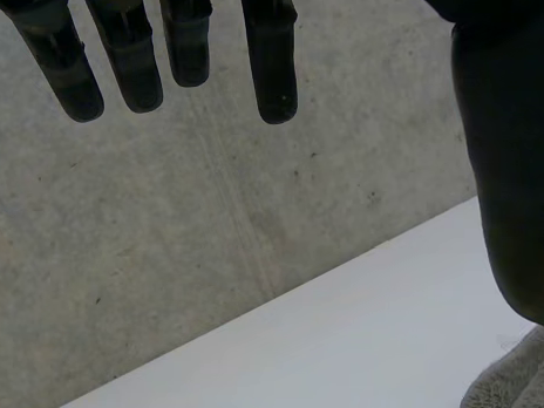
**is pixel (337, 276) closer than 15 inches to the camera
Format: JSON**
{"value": false}

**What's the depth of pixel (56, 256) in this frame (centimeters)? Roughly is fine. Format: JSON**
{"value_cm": 54}

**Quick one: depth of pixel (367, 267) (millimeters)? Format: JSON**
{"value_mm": 631}

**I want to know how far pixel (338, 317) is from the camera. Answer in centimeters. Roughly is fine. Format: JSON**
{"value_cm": 51}

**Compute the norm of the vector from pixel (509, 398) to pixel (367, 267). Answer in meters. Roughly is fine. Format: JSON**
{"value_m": 0.38}

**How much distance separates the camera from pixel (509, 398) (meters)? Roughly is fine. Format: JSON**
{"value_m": 0.25}

